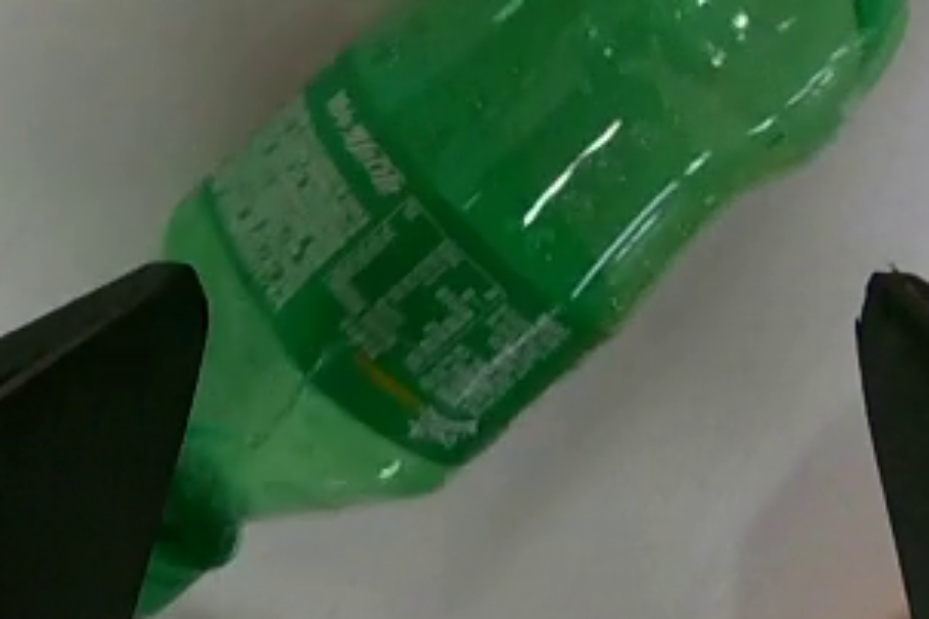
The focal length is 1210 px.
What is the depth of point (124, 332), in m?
0.13
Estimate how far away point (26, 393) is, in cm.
10.4
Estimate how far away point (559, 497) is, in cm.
26.5
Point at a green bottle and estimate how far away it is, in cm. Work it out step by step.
Position in the image: (535, 185)
Edges: (323, 69), (584, 354)
Size in pixels = sqrt((584 - 323)^2 + (354 - 69)^2) = 386 px
Real size ≈ 5.6 cm
Distance from the camera = focal length * real size / size in pixels = 1210 * 5.6 / 386 = 17.6 cm
